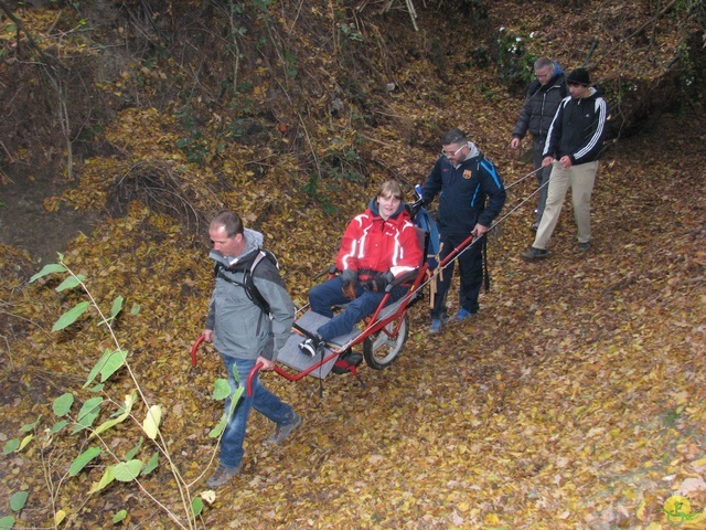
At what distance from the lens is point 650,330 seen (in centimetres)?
547

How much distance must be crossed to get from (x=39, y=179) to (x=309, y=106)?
162 inches

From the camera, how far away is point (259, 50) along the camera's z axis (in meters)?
9.02

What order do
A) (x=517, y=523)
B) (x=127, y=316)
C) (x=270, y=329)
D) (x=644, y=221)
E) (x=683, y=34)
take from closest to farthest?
(x=517, y=523) → (x=270, y=329) → (x=127, y=316) → (x=644, y=221) → (x=683, y=34)

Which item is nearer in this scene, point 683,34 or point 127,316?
point 127,316

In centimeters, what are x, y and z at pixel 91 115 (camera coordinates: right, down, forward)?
(-338, -193, 752)

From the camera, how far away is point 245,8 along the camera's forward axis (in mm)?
8906

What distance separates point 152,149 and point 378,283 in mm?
3931

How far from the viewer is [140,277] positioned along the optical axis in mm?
6797

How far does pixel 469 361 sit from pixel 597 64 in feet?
22.9

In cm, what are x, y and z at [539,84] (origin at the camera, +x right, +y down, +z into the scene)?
(258, -248, 803)

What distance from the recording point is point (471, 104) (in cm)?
1166

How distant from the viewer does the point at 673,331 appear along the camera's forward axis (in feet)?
17.2

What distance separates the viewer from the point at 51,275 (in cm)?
648

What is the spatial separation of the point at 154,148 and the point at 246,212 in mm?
1446

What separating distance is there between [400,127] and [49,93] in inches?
215

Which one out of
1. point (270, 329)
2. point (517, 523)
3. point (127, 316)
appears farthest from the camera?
point (127, 316)

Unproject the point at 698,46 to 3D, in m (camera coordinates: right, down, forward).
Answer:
(5.99, -3.77, 10.09)

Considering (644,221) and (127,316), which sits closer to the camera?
(127,316)

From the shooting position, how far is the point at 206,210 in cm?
743

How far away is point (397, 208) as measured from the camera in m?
5.57

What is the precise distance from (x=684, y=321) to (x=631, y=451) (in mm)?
1730

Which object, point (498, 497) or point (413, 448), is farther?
point (413, 448)
